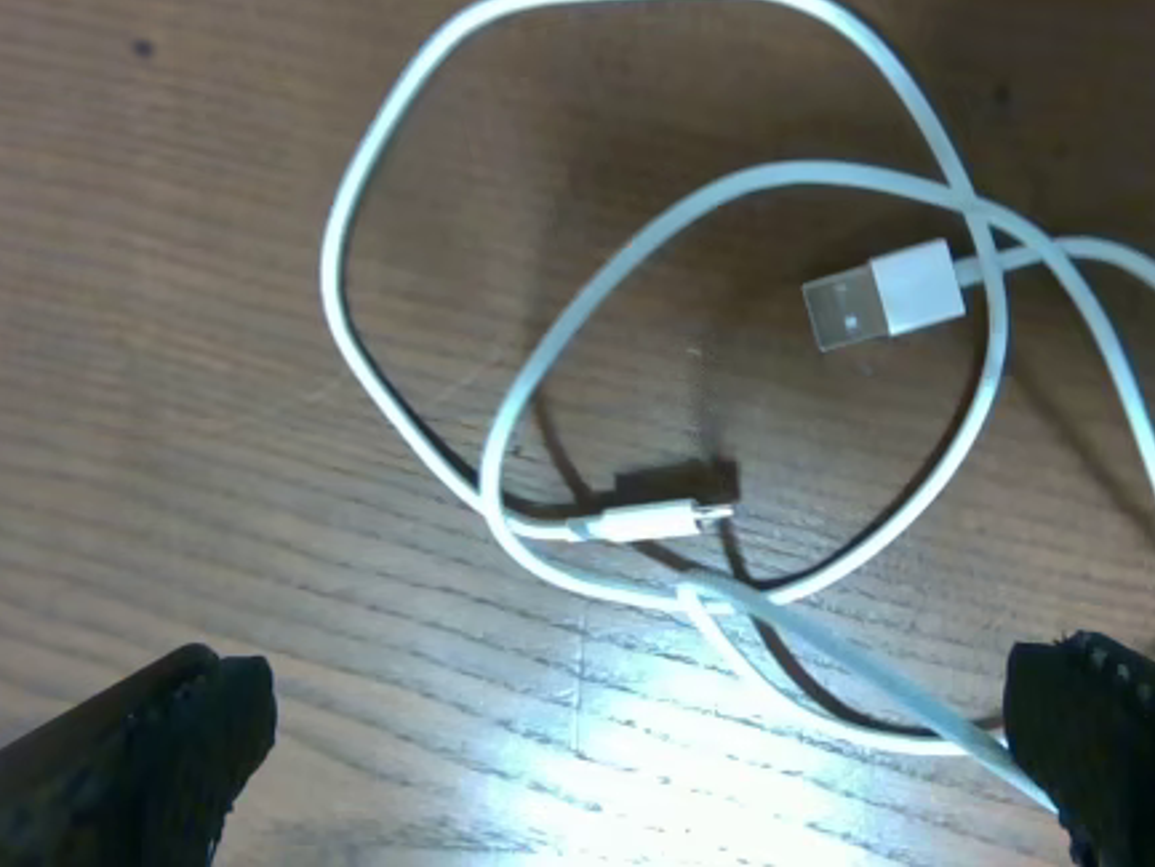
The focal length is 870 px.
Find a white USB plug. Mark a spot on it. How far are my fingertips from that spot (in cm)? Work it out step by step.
Where the fingertips would meet: pixel (630, 694), depth ≈ 9.5 cm
White USB plug: pixel (889, 297), depth ≈ 15.2 cm
Forward = object depth - fingertip depth = 15.2 - 9.5 = 5.7 cm
Right of the fingertips ≈ 4.5 cm
Down from the fingertips ≈ -5.0 cm
Total distance = √(forward² + right² + down²) = √(5.7² + 4.5² + (-5.0)²) = 8.8 cm
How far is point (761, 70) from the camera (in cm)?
15.2
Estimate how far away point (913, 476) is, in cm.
15.6
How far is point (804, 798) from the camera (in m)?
0.164
